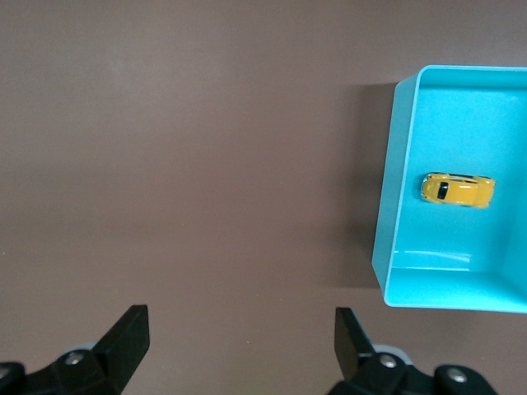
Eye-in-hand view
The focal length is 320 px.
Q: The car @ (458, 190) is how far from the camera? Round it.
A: About 0.47 m from the camera.
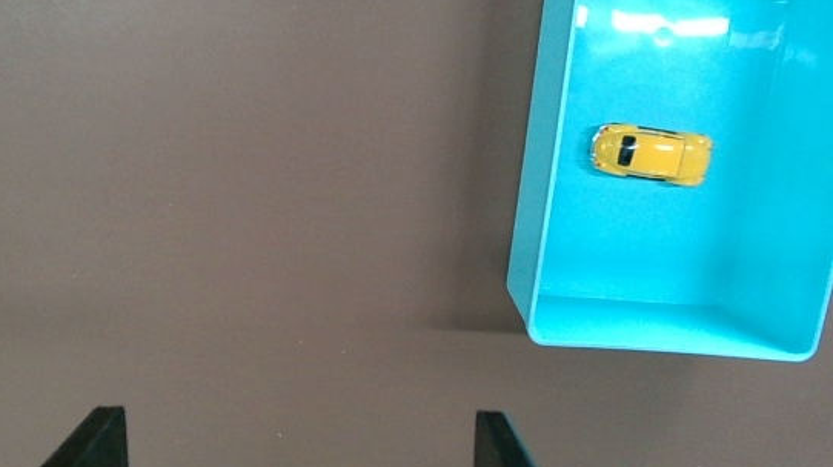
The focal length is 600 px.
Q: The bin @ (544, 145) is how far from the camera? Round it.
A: About 0.47 m from the camera.
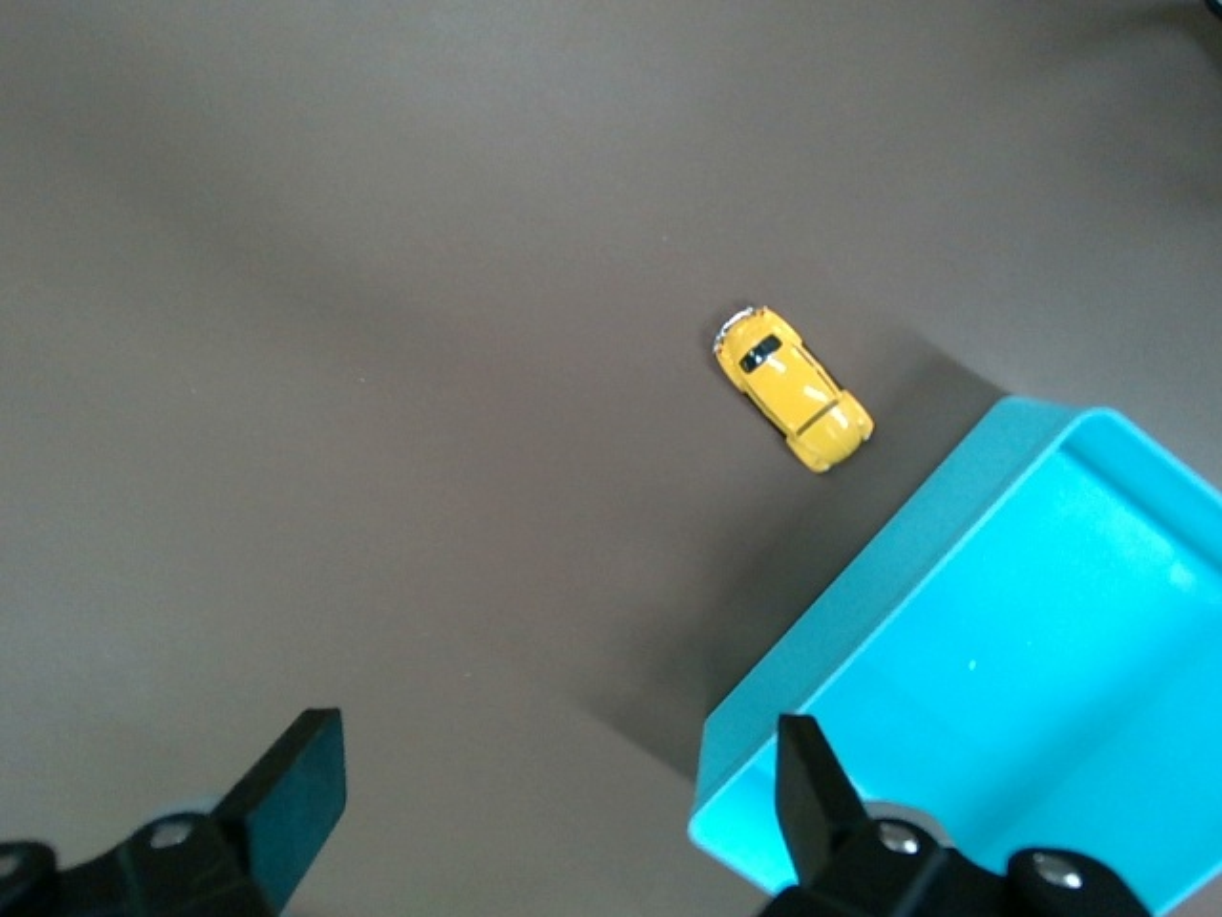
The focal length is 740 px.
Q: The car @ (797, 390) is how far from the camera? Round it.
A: About 0.43 m from the camera.
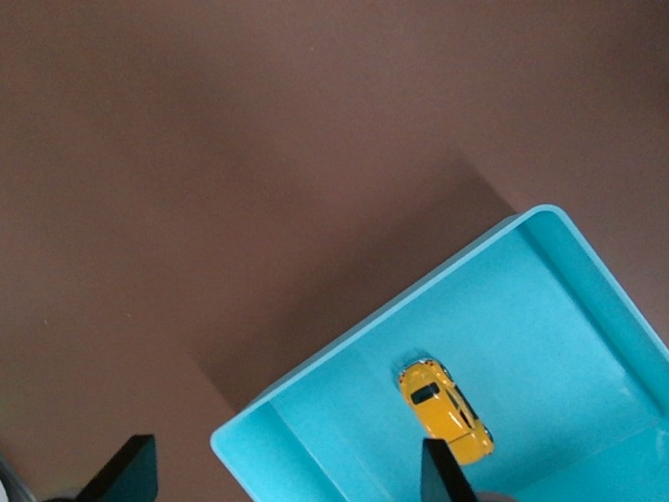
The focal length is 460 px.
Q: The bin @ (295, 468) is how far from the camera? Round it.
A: About 0.44 m from the camera.
